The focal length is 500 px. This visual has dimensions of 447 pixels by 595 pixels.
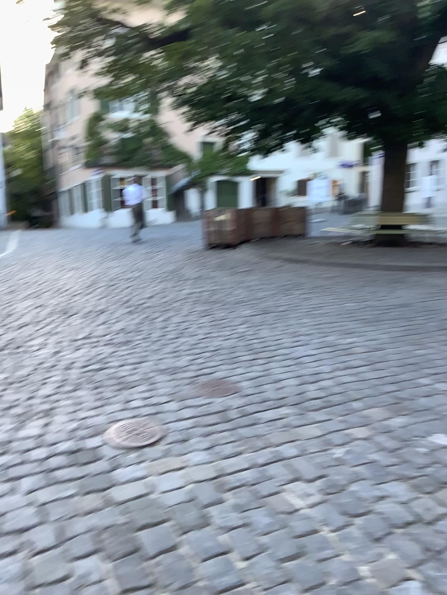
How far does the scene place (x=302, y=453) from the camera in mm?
2482

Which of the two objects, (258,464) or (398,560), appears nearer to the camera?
(398,560)

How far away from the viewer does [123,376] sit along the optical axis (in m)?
3.61

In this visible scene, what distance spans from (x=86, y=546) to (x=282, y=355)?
2.41 meters

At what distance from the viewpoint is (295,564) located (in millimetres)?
1743

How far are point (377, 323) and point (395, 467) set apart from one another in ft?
8.88

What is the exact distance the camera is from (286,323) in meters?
4.94

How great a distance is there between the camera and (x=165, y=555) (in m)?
1.78

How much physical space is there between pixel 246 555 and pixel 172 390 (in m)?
1.64

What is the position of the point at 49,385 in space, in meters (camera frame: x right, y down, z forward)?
(-1.20, 0.66, 3.43)

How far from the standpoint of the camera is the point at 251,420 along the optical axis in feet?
9.38

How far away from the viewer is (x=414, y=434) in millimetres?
2643

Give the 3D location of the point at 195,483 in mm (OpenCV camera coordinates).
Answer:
(-122, 870, 2238)

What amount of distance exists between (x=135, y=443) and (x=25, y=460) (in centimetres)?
54

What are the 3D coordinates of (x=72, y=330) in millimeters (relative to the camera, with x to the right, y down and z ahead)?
(-1467, 382, 4840)

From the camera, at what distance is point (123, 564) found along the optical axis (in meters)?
1.73

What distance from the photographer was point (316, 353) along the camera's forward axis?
4027 millimetres

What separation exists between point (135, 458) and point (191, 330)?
2.39 metres

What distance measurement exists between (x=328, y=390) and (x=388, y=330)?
167 centimetres
